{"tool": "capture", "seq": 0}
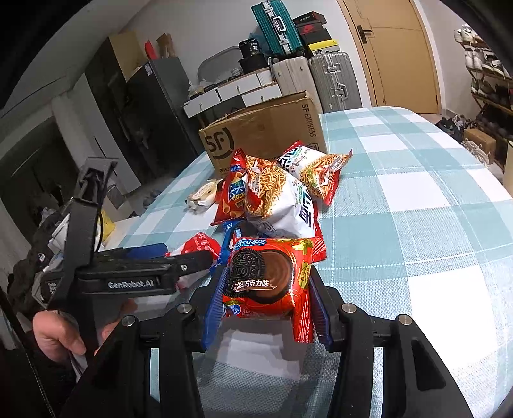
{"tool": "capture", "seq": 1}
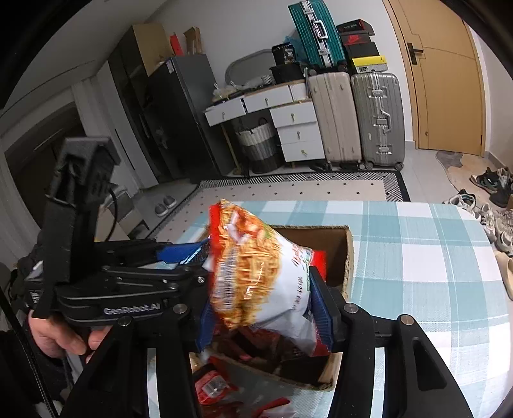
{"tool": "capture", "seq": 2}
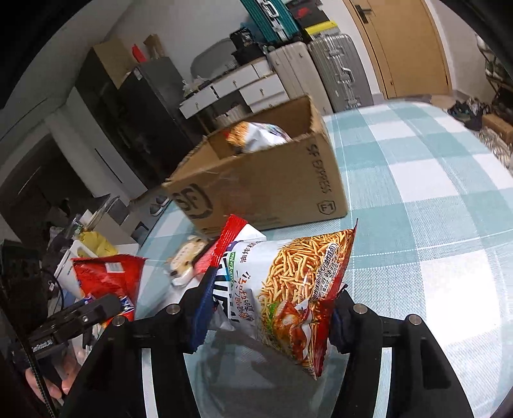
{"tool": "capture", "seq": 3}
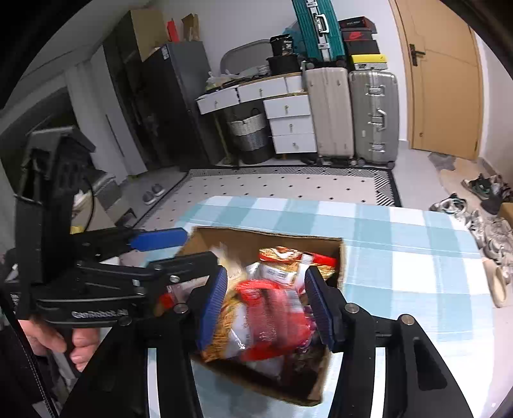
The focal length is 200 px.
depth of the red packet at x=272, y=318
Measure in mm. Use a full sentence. The z-distance from the camera to the red packet at x=272, y=318 is 161mm.
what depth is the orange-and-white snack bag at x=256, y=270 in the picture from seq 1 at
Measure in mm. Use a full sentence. The image puts the orange-and-white snack bag at x=256, y=270 in the picture from seq 1 at a depth of 94mm.
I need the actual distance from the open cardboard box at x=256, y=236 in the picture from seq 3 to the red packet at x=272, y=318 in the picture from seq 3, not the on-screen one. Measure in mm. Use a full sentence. The straight-line distance between the open cardboard box at x=256, y=236 in the picture from seq 3 and the red packet at x=272, y=318 in the picture from seq 3 is 116mm.
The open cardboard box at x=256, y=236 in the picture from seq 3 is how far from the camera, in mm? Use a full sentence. The camera is separated from the open cardboard box at x=256, y=236 in the picture from seq 3 by 254mm.
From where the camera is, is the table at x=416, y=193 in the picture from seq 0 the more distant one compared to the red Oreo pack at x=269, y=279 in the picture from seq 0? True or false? true
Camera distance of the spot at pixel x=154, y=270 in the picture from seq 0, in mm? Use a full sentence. Seen from the camera, the spot at pixel x=154, y=270 in the picture from seq 0 lies at a depth of 132mm.
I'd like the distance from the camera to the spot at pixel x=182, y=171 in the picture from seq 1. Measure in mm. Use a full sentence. The distance from the camera to the spot at pixel x=182, y=171 in the picture from seq 1 comes out to 2504mm.
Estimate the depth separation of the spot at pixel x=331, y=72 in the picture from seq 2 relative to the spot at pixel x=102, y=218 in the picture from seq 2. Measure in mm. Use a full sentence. How much farther the spot at pixel x=331, y=72 in the picture from seq 2 is than the spot at pixel x=102, y=218 in the picture from seq 2 from the camera: 160mm.
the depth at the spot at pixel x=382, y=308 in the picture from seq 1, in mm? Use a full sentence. Along the camera's viewing axis, the spot at pixel x=382, y=308 in the picture from seq 1 is 217mm out.
